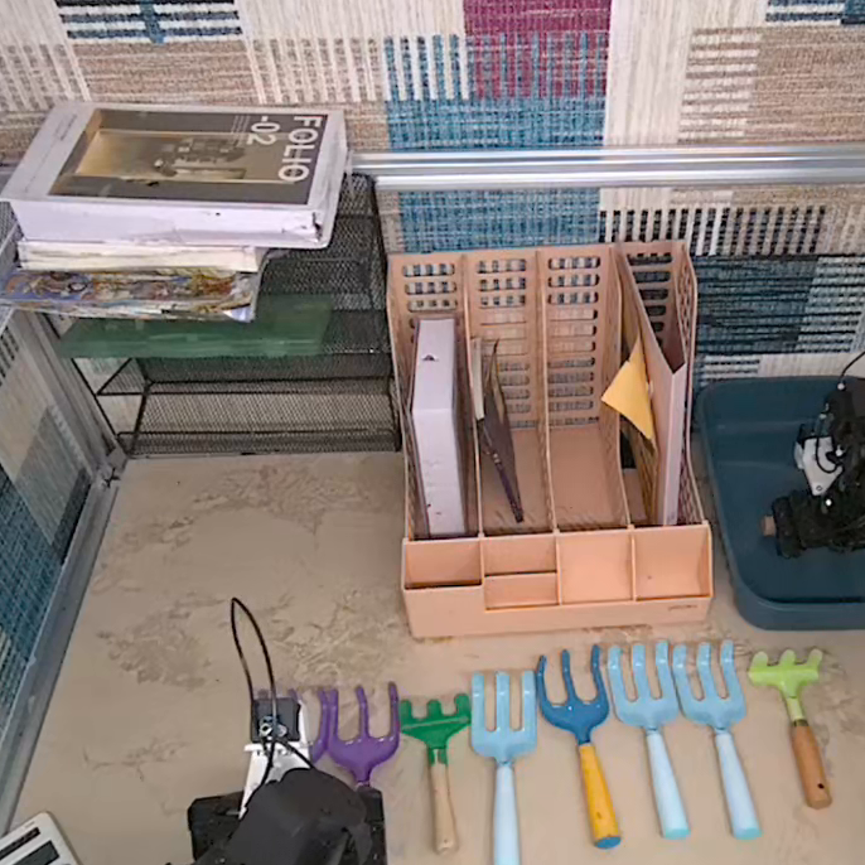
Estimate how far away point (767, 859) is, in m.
0.89
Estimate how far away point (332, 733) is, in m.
0.98
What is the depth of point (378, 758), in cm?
95.4
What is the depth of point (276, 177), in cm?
84.9
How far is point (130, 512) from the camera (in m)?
1.18
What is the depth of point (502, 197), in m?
1.01
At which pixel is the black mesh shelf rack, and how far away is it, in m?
(313, 356), 0.968 m
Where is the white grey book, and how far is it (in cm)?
(438, 397), 98.4 cm
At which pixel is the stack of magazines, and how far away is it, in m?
(130, 280), 0.839 m
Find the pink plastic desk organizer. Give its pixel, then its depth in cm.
(528, 412), 122.3 cm
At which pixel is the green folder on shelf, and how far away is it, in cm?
(276, 328), 103.2 cm
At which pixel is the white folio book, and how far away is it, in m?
(188, 175), 0.846 m
